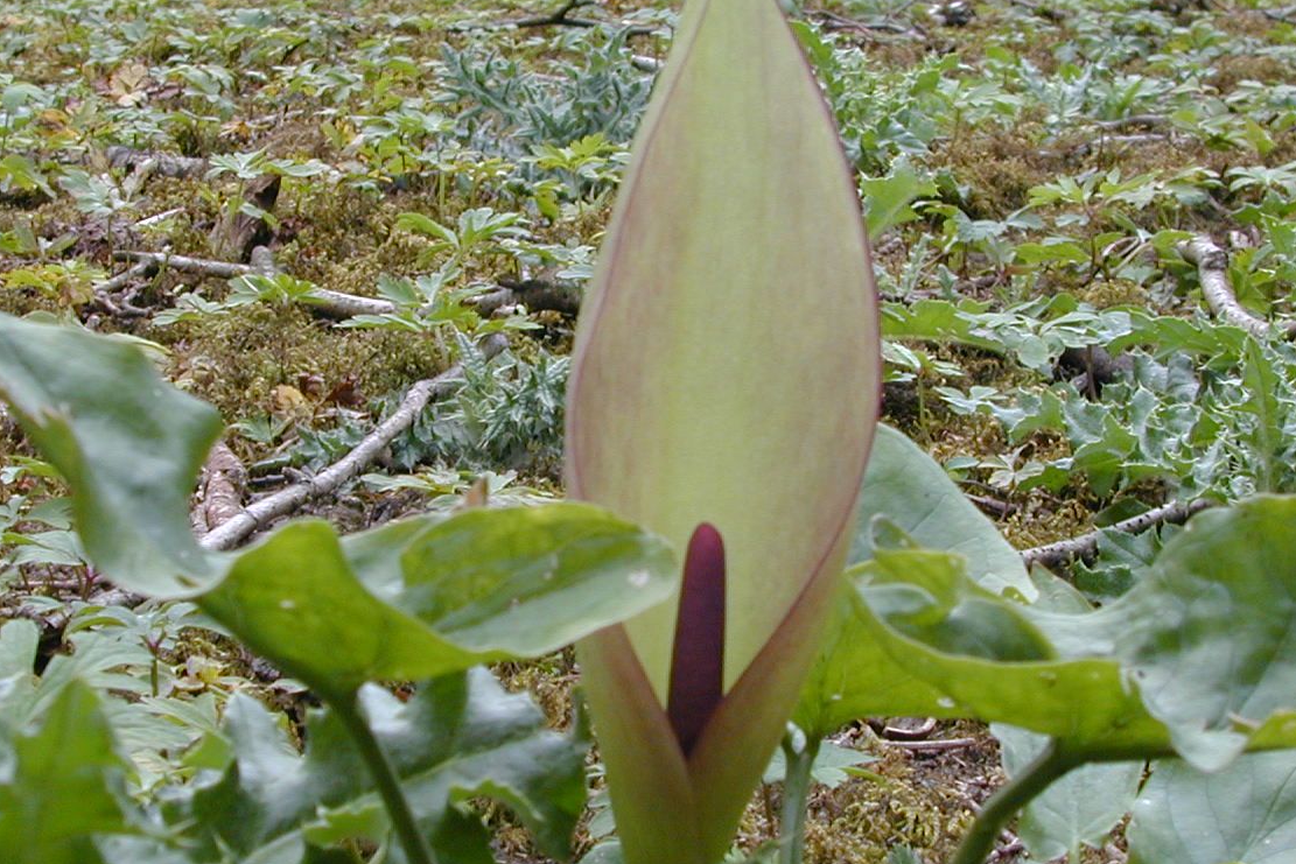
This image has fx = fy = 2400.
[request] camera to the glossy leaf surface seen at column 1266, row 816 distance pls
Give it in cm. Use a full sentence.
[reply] Along the camera's viewing axis, the glossy leaf surface seen at column 1266, row 816 is 53.3 centimetres out.
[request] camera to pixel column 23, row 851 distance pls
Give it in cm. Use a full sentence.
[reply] Along the camera's viewing axis, pixel column 23, row 851 is 40.0 centimetres out.
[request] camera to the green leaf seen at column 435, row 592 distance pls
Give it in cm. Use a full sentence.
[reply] Along the camera's viewing axis, the green leaf seen at column 435, row 592 is 43.3 centimetres out.
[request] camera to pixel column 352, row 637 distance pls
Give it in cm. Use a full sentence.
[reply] Along the camera's viewing axis, pixel column 352, row 637 is 43.0 centimetres out.
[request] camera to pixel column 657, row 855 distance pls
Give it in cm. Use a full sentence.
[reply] Along the camera's viewing axis, pixel column 657, row 855 is 47.9 centimetres out.
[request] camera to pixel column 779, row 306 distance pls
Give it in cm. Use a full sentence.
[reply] Along the camera's viewing axis, pixel column 779, row 306 is 47.9 centimetres out.
